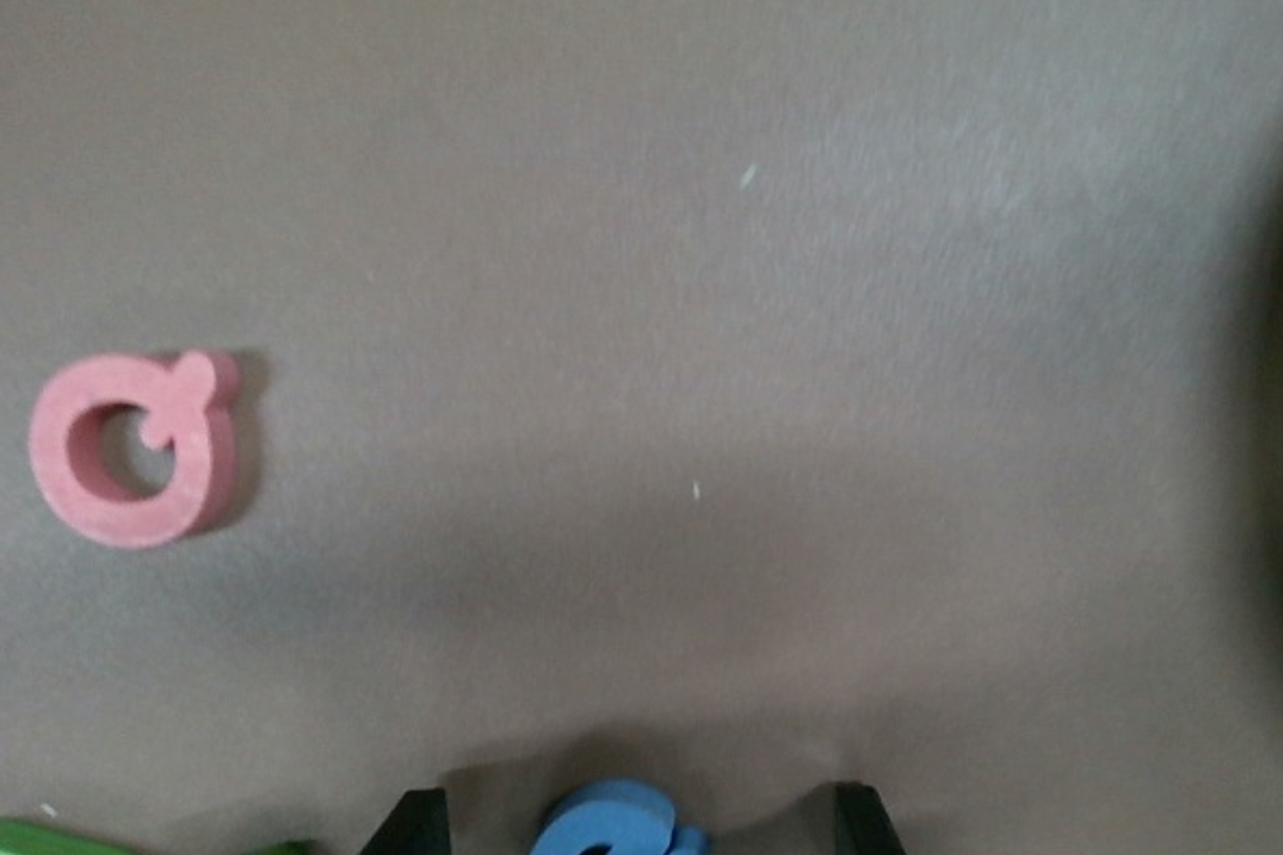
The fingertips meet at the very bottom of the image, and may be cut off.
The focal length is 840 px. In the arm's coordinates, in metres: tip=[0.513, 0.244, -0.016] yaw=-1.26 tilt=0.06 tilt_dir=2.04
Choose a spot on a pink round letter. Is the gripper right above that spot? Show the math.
Pink round letter: pixel (184, 396)
Spot straight below the gripper: (640, 817)
Offset right in the picture ~ -0.073 m
Offset up in the picture ~ 0.083 m
Picture right, in the arm's axes = (cos(yaw), sin(yaw)) = (cos(-1.26), sin(-1.26)) = (0.306, -0.952)
Picture up, in the arm's axes = (-sin(yaw), cos(yaw)) = (0.952, 0.306)
Move = offset right * picture right + offset up * picture up = -0.073 * (0.306, -0.952) + 0.083 * (0.952, 0.306) = (0.057, 0.095) m
Target = tip + move = (0.513, 0.244) + (0.057, 0.095) = (0.570, 0.339) m
Distance to move = sqrt(0.057**2 + 0.095**2) = 0.111 m
Lined up (within 0.02 m)? 0.111 >= 0.02, so no
